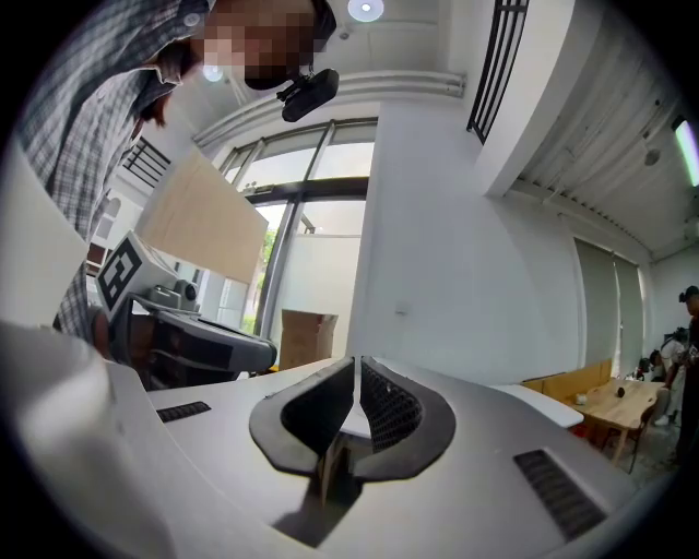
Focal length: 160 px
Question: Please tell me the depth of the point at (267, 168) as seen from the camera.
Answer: Roughly 2399mm.

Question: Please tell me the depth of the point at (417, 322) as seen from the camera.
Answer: Roughly 1111mm.

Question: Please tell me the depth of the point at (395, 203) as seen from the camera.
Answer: Roughly 1369mm.

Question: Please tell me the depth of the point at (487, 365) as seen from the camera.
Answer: Roughly 931mm.

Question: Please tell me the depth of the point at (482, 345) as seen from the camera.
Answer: Roughly 977mm.

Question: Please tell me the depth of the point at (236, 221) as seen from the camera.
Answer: Roughly 1132mm.

